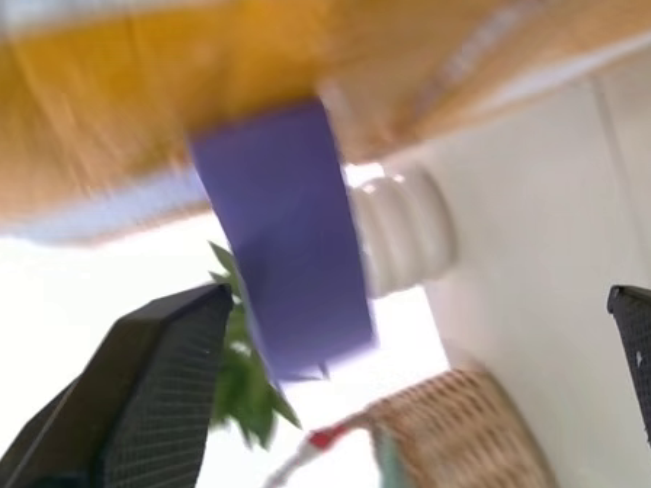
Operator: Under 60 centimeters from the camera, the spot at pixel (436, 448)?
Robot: Yes.
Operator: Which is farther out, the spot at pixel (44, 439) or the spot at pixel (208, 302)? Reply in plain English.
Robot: I'd go with the spot at pixel (208, 302).
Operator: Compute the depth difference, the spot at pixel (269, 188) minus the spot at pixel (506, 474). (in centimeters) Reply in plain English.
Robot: -32.6 centimeters, approximately.
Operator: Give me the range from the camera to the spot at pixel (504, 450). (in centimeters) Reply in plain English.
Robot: Approximately 42.2 centimeters.
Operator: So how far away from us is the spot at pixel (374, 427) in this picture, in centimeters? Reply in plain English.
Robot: It's roughly 45.0 centimeters from the lens.
